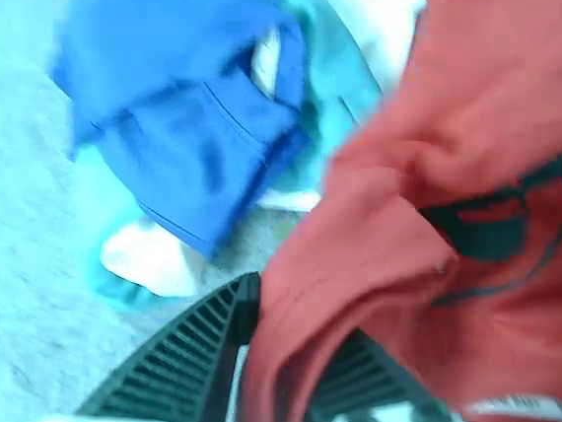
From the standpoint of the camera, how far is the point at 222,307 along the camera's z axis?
0.114 meters

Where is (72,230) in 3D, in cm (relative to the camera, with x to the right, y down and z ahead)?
(-15.8, 1.5, 34.1)

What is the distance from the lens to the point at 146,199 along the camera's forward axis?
0.220m

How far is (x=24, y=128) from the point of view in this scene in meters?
0.374

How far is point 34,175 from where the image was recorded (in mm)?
363

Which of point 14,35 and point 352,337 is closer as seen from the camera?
point 352,337

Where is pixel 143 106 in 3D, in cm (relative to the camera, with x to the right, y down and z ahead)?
(-6.7, -5.1, 21.9)

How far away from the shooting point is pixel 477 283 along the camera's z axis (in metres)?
0.215

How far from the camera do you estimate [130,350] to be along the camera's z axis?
1.011ft

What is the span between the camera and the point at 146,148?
22.3 centimetres

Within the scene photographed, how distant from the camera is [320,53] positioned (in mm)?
218

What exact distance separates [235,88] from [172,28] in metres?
0.042

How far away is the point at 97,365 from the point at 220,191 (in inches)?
7.27

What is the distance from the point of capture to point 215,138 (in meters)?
0.217

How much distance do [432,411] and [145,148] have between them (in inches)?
7.33

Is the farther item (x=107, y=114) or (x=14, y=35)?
(x=14, y=35)

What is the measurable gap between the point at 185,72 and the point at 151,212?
0.228 ft

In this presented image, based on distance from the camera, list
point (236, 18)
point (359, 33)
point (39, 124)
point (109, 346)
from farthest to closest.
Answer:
point (39, 124) → point (109, 346) → point (359, 33) → point (236, 18)

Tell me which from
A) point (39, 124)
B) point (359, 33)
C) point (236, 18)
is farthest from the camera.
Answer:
point (39, 124)

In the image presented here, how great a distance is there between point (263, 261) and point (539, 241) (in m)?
0.152

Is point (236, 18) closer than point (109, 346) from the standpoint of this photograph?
Yes

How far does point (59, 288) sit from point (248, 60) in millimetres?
235

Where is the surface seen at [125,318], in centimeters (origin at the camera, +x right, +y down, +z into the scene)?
(-10.8, 7.5, 31.3)
